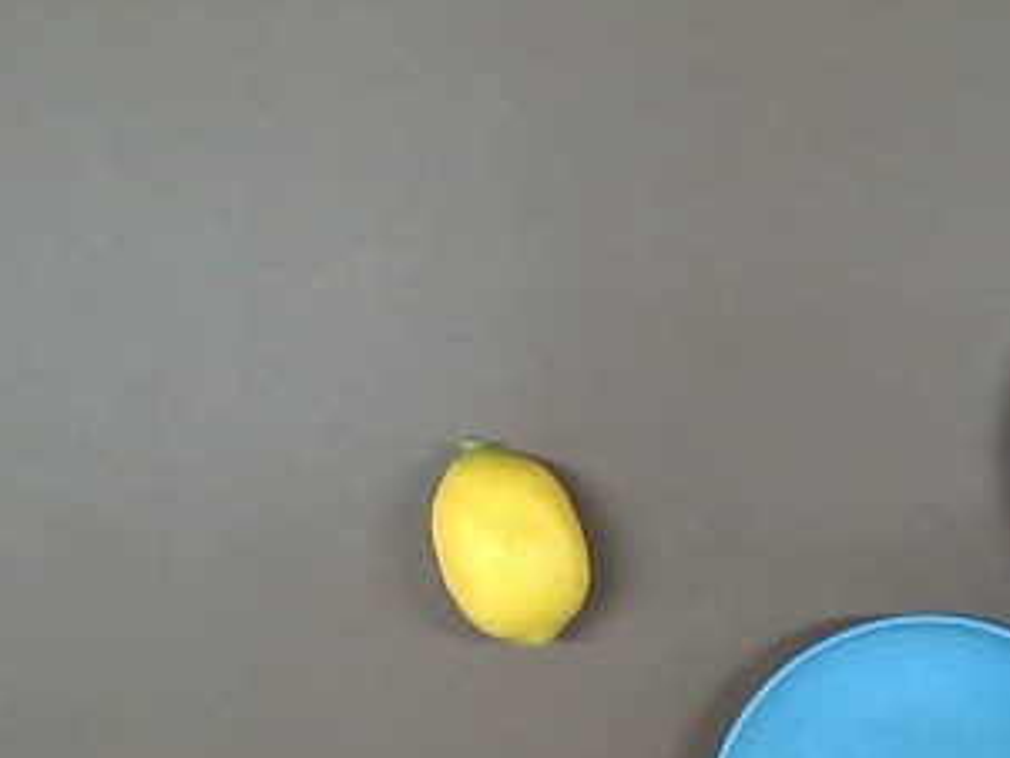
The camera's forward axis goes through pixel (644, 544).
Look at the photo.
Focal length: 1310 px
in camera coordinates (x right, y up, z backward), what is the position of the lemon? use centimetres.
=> (-5.5, -0.2, -54.4)
